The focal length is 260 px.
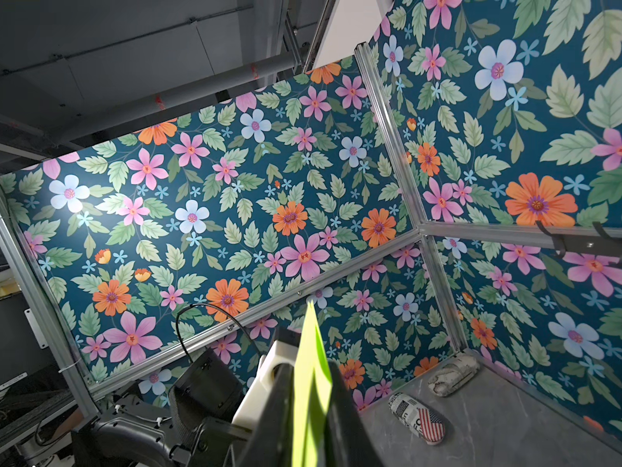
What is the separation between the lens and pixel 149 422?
0.357 metres

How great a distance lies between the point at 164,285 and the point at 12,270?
1.063ft

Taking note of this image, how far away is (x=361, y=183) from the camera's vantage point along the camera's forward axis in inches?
32.51

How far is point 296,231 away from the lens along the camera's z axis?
2.579 feet

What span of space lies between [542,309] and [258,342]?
70.4 centimetres

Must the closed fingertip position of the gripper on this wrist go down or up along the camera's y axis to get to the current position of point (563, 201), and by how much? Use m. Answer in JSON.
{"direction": "up", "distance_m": 0.101}

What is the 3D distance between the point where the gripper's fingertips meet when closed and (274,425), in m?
0.028

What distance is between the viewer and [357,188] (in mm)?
824

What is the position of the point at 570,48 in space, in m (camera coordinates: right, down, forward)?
(0.376, -0.252, 0.388)

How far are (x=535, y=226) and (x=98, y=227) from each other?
3.266 feet

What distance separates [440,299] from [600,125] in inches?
23.98

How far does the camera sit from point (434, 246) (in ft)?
2.815

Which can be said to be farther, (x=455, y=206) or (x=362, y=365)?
(x=362, y=365)

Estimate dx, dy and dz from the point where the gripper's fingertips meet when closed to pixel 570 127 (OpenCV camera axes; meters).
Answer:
(0.410, -0.205, 0.326)

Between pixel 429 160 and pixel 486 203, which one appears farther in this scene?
pixel 429 160

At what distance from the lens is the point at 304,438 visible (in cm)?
7.0

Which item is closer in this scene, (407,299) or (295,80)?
(295,80)

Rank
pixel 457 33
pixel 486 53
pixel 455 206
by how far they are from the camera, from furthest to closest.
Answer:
pixel 455 206, pixel 457 33, pixel 486 53

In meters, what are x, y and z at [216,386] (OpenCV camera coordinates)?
(-0.101, 0.152, 0.278)

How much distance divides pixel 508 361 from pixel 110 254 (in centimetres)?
110.8

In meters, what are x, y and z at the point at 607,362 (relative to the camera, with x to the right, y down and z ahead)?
(0.553, 0.225, 0.515)

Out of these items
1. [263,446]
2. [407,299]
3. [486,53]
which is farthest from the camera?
[407,299]

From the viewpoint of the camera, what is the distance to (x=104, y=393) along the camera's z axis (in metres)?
0.660

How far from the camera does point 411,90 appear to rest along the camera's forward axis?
0.699 m

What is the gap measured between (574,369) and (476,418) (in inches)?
9.13

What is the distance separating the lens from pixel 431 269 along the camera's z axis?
87.6cm

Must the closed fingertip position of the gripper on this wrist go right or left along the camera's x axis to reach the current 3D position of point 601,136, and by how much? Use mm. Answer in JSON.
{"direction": "right", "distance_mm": 426}
